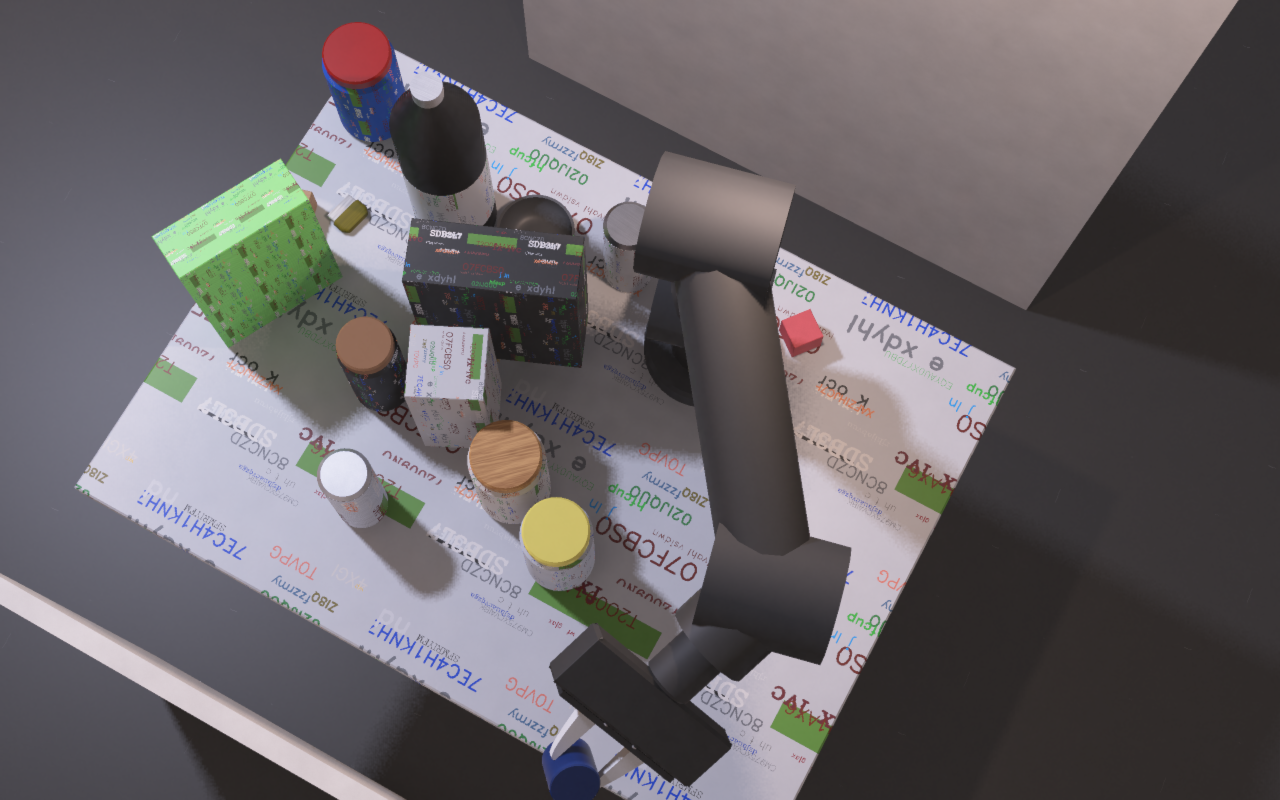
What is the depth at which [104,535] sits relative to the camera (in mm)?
2436

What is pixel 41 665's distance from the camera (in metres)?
2.386

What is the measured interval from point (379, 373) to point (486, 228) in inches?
7.27

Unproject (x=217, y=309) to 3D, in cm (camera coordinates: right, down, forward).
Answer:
(-42.5, -9.1, 177.6)

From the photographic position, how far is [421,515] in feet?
5.998

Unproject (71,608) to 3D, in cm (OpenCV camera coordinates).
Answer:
(-77.5, 28.4, 240.8)

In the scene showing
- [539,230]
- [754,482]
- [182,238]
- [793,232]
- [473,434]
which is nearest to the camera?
[754,482]

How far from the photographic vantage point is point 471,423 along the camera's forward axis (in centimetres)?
175.0

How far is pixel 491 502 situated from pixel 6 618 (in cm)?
99.6

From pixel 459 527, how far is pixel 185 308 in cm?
88.2

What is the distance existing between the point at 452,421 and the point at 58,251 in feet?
3.483

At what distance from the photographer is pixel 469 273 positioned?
166.8 cm

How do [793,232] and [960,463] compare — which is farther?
[793,232]

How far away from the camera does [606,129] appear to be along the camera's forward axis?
102.78 inches

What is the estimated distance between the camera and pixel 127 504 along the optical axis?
5.998 feet

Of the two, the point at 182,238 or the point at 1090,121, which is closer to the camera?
the point at 182,238

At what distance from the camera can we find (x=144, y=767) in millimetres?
2350
